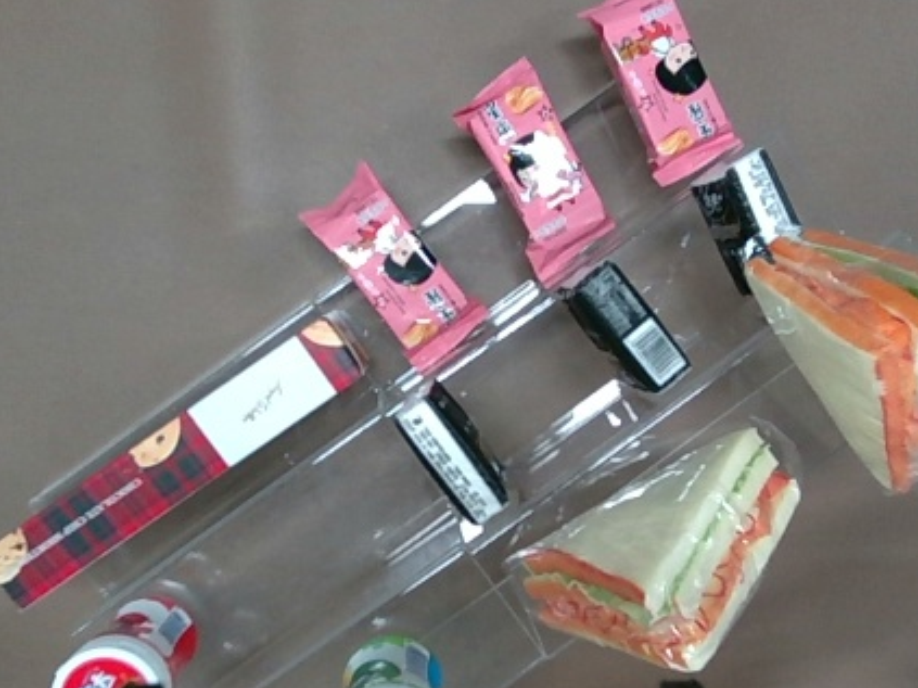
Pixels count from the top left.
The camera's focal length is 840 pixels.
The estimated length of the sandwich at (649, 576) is 14.0 cm.
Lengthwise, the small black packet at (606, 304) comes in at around 7.3 cm.
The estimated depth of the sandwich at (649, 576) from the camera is 34.3 cm.
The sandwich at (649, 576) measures 8.5 cm across.
